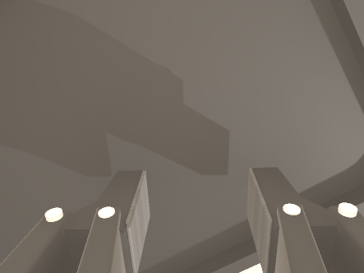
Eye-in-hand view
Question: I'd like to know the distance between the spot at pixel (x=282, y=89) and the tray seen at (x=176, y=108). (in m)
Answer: Estimated: 0.042 metres.

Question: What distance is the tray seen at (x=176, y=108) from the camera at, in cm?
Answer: It's 11.5 centimetres away.

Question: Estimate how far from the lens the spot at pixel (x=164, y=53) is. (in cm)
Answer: It's about 10.7 centimetres away.

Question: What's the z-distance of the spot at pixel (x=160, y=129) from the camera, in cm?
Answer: Maybe 11.9 centimetres.

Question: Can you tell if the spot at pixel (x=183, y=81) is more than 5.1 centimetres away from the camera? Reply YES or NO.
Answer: YES

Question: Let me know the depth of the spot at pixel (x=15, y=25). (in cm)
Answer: 10.5 centimetres.

